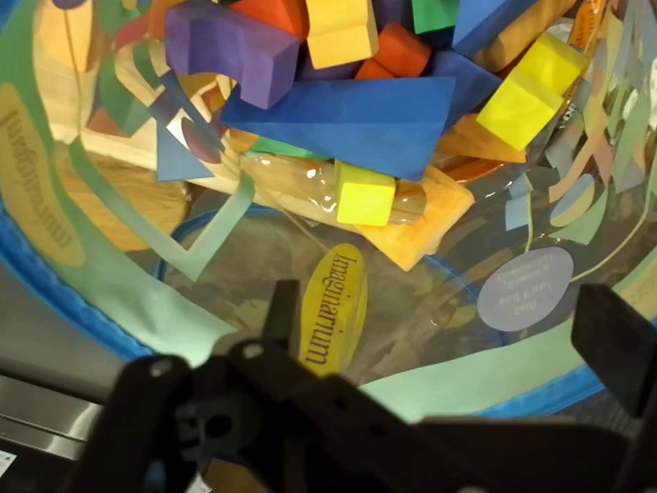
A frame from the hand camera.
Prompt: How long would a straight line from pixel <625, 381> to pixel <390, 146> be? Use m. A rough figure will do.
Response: 0.21 m.

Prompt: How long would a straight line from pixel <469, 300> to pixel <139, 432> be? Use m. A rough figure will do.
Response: 0.24 m.

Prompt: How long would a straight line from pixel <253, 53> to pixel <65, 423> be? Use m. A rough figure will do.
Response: 2.09 m.

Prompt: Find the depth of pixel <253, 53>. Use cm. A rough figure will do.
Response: 31 cm.

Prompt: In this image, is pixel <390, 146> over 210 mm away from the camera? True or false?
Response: True.

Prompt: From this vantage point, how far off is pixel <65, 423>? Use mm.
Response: 1978 mm.

